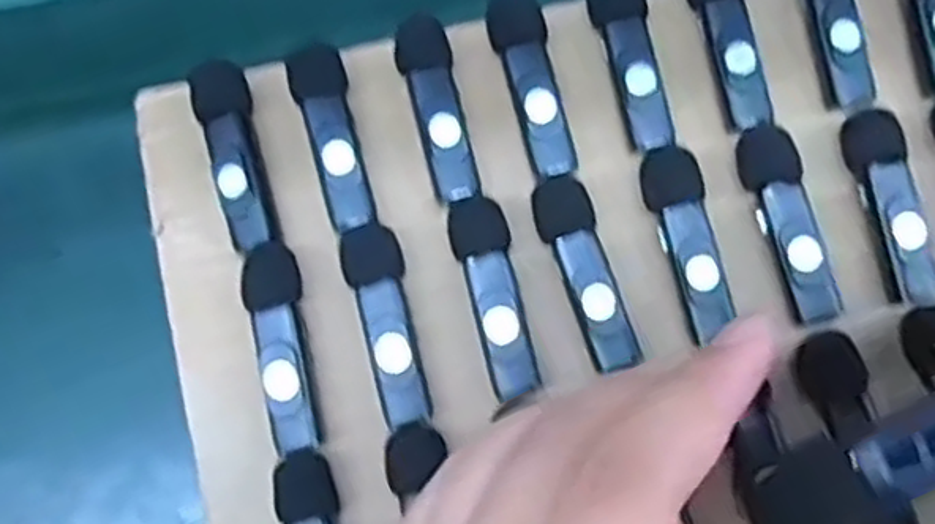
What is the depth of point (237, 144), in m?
0.318
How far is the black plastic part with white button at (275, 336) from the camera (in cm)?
30.9
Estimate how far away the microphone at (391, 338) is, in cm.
31.0
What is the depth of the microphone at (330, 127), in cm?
32.4
